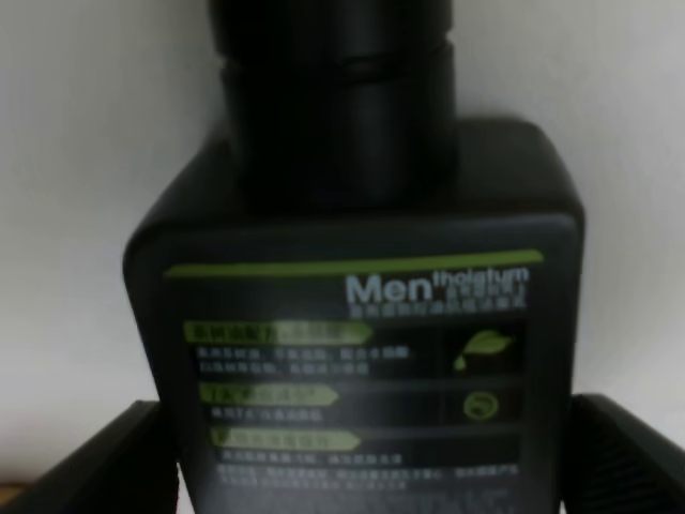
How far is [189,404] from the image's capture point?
0.108 m

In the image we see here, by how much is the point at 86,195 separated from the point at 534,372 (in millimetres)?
102

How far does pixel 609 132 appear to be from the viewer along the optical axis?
0.406 feet

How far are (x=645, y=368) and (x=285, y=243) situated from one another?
10.3 centimetres

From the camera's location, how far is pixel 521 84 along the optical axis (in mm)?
121

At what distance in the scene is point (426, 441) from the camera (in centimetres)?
10.5

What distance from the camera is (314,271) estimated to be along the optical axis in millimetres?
92

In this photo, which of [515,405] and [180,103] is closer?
[515,405]

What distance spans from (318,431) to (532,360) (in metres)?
0.036

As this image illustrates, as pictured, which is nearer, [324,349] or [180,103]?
[324,349]

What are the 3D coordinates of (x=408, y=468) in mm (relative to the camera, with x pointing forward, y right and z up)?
(108, 11, -35)

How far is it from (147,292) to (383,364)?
0.122 feet

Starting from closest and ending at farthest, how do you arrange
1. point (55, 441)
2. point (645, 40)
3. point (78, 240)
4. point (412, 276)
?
point (412, 276), point (645, 40), point (78, 240), point (55, 441)

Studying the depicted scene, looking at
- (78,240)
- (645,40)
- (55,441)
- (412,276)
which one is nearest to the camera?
(412,276)

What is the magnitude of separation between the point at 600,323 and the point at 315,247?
8.6 cm

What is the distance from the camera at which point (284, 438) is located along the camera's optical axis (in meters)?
0.109

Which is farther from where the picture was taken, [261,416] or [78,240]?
[78,240]

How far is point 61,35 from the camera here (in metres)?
0.127

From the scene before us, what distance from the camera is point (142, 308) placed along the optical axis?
0.328 ft

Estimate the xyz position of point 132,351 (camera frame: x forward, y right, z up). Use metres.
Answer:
(0.167, -0.053, -0.025)

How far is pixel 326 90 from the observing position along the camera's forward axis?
88mm

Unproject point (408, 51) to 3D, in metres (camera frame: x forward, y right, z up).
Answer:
(0.089, 0.009, 0.028)
